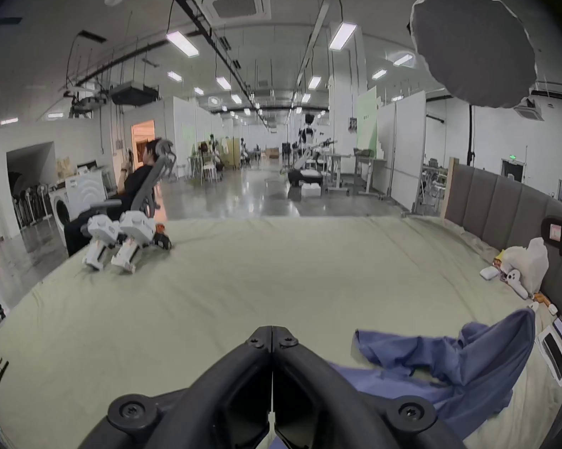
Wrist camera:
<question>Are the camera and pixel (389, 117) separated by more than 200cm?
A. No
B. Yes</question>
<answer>B</answer>
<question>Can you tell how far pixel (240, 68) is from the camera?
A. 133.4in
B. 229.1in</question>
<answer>B</answer>
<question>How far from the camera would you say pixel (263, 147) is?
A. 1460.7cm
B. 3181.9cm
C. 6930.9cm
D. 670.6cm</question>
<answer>D</answer>
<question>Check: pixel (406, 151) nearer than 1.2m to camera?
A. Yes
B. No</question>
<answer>B</answer>
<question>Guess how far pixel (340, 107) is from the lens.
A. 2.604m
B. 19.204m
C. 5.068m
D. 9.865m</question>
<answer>C</answer>
